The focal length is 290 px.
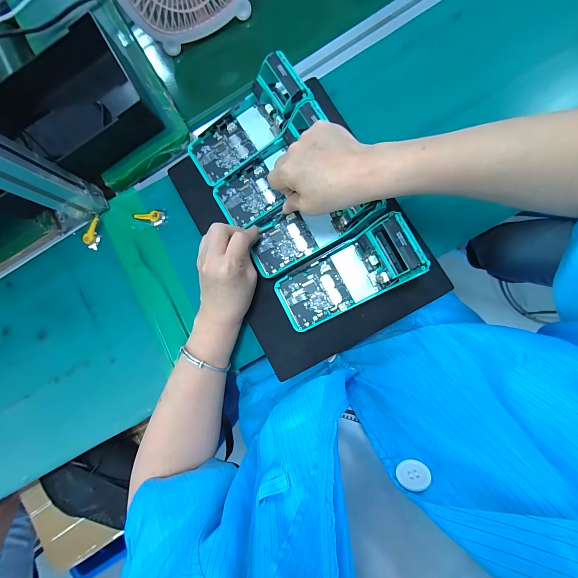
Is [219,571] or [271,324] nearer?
[219,571]

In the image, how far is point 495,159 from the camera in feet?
0.786

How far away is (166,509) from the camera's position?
271 mm

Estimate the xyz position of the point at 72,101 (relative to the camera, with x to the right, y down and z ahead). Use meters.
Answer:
(-0.328, -0.284, 0.436)

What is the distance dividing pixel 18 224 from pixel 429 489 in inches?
23.72

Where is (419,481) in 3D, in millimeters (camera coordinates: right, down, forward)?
(79, 117, 175)

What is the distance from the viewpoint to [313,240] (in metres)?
0.378

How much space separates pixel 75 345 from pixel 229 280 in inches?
11.12

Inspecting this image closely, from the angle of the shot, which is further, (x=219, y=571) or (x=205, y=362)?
(x=205, y=362)

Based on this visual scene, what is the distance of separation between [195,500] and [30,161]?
416 millimetres

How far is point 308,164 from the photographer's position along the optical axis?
0.923 ft

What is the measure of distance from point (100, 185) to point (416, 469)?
526 mm

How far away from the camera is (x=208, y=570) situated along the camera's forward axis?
0.186 m

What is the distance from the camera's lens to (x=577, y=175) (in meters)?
0.218

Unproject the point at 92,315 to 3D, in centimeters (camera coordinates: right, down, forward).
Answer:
(-28.9, 3.9, 42.2)

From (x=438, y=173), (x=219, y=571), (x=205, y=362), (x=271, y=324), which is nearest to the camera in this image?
(x=219, y=571)

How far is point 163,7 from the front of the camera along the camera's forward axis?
40.5 centimetres

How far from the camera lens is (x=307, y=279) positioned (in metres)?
0.373

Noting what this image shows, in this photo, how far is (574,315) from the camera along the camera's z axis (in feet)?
0.721

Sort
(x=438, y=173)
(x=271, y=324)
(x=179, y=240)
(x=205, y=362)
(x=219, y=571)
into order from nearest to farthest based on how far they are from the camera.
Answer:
(x=219, y=571)
(x=438, y=173)
(x=205, y=362)
(x=271, y=324)
(x=179, y=240)

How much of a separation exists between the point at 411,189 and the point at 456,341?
0.142m

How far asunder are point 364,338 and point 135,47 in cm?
55.6

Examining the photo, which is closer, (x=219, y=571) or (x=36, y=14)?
(x=219, y=571)
